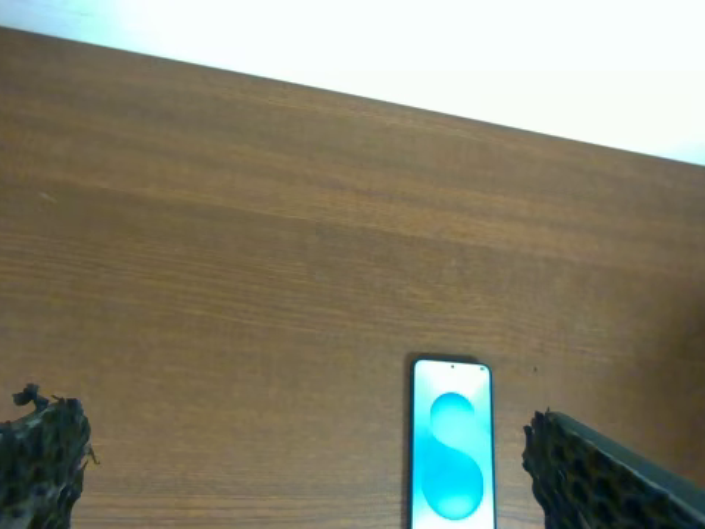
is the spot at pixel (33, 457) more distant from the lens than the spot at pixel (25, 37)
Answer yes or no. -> no
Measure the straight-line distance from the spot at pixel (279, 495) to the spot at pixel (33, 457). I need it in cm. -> around 34.3 cm
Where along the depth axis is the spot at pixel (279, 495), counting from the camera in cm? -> around 38.0 cm
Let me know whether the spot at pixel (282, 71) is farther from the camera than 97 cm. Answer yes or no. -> no
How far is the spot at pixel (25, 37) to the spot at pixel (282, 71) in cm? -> around 24.9 cm
